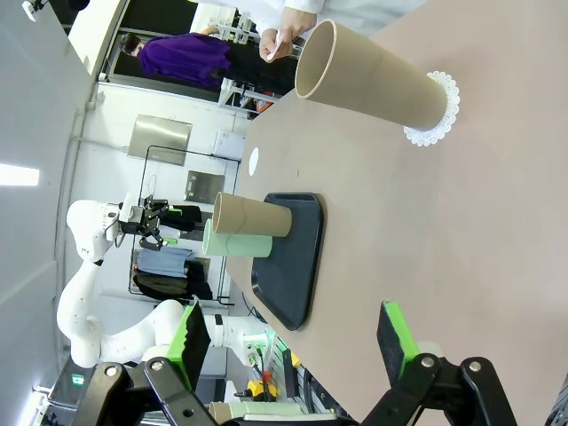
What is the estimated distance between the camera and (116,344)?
91.9 cm

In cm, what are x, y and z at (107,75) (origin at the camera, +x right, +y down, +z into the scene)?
(-262.9, -211.8, 383.1)

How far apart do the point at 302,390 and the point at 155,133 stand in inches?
162.18

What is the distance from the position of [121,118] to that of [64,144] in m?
0.92

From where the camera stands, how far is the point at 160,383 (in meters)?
0.09

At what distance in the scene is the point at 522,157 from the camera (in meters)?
0.23

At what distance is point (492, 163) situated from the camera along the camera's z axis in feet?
0.86

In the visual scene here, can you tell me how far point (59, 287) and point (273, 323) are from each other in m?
4.26

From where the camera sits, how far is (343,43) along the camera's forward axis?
251mm

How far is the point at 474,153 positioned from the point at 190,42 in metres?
2.32

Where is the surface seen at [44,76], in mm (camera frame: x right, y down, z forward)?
(-2422, -1438, 2301)

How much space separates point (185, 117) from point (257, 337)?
3.91 m

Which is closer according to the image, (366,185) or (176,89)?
(366,185)

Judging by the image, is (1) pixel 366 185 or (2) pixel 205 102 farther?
(2) pixel 205 102

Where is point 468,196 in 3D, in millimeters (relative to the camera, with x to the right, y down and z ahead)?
(178, -25, 286)

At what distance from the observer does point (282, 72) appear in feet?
7.86

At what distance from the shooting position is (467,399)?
0.267 ft

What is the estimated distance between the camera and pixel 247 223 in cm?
64.4

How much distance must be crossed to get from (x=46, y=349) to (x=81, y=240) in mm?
3911

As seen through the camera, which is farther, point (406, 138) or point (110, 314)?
point (110, 314)

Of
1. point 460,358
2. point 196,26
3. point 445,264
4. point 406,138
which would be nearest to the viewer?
point 460,358

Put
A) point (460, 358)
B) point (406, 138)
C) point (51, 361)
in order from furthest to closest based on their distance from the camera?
point (51, 361) → point (406, 138) → point (460, 358)

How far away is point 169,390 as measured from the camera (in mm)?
83
